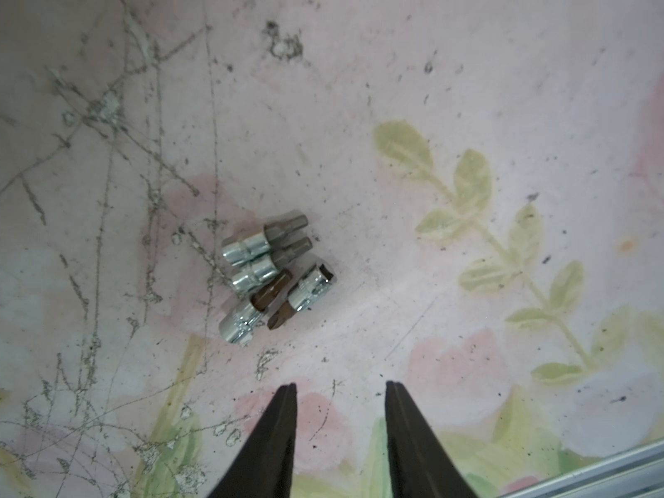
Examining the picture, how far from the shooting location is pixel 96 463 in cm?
17.5

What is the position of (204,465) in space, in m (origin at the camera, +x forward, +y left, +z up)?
(0.174, 0.077, -0.122)

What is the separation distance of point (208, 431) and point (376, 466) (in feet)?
0.332

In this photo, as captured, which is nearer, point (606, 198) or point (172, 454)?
point (606, 198)

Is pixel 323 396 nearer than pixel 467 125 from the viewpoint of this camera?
No

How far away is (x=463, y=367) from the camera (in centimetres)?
14.1

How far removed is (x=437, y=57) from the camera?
0.089 m

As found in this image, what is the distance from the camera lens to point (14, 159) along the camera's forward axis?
0.105 metres

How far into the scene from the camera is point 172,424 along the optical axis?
0.160m

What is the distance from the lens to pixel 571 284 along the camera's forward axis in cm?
12.1

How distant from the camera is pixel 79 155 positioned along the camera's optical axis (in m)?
0.104

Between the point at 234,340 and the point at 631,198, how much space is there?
0.169 metres

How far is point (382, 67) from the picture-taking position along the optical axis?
0.091 meters

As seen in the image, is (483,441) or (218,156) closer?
(218,156)

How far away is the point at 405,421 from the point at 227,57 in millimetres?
115

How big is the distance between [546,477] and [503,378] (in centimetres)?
9.2

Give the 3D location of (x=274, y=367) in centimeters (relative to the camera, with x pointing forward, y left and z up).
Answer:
(14.3, 2.8, -5.6)

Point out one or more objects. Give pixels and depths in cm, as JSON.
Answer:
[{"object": "aluminium rail", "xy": [637, 457], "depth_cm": 16.6}]
